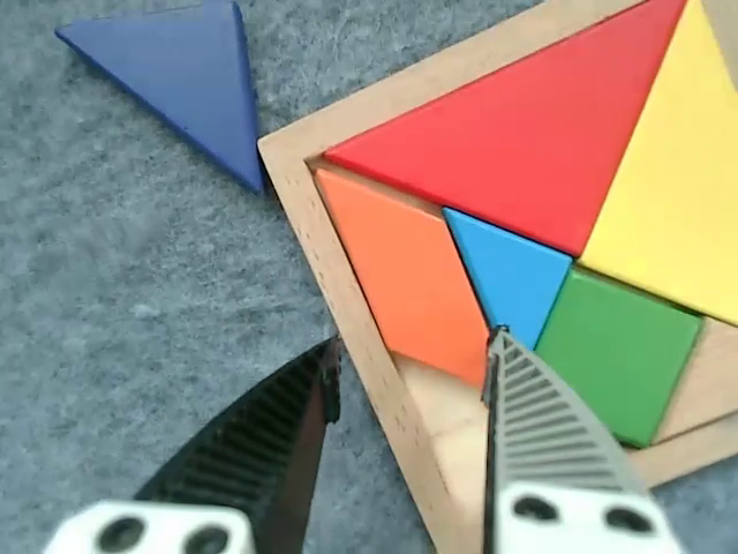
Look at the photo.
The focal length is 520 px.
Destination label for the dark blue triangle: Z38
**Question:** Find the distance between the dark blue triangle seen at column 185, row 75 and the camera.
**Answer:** Approximately 5.1 inches.

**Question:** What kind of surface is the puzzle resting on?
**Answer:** It is resting on a grey, felt-like surface.

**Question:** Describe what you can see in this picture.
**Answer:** Your gripper is above a wooden tray holding colourful tangram-style puzzle pieces, with a dark blue triangle lying outside the tray.

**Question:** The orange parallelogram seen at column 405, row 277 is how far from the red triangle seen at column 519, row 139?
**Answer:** Approximately 1.7 inches.

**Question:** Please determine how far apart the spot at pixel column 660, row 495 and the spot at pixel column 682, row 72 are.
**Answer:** Approximately 4.3 inches.

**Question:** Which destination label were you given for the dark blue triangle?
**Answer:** The destination label for the dark blue triangle is Z38.

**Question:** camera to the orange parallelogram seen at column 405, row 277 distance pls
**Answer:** Approximately 5.1 inches.

